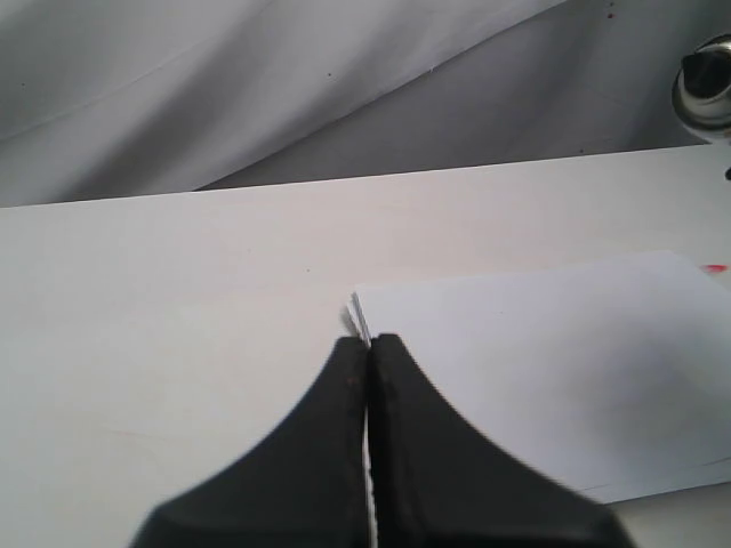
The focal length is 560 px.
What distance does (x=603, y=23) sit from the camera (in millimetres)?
991

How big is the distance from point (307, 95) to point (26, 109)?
0.408 metres

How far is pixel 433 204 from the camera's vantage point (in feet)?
2.133

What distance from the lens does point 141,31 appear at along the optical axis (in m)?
0.802

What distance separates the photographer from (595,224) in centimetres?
59.9

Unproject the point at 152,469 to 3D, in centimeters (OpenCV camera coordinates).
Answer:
(-12.6, 13.2, 33.9)

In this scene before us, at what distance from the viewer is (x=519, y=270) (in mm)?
525

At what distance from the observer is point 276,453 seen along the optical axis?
0.071 meters

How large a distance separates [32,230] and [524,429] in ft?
1.769

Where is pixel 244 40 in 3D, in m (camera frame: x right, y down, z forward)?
(-0.177, -0.311, 0.844)

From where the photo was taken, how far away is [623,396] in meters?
0.383

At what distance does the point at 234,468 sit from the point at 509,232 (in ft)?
1.802

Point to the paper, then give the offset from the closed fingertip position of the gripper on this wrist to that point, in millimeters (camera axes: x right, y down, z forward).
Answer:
(548,355), offset (135, 47, 299)

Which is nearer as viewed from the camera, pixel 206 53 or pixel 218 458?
pixel 218 458

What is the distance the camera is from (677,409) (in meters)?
0.373

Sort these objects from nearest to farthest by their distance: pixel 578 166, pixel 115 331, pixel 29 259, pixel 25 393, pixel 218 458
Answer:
pixel 218 458 → pixel 25 393 → pixel 115 331 → pixel 29 259 → pixel 578 166

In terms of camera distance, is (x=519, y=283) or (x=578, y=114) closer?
(x=519, y=283)

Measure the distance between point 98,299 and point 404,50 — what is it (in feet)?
2.084
